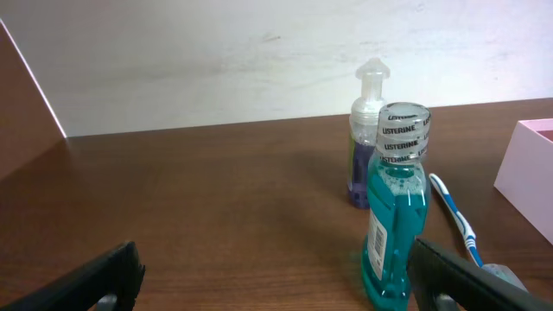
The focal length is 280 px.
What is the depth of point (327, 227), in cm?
33.3
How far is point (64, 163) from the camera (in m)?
0.557
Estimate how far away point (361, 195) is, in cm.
35.1
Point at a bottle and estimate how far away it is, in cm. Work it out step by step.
Location: (398, 185)
Edges: (370, 205), (426, 208)
Size in pixels = √((426 - 370)² + (208 - 205)²) = 56 px
True size ≈ 3.7 cm
Depth = focal length × true size / size in pixels = 280 × 3.7 / 56 = 18.5 cm
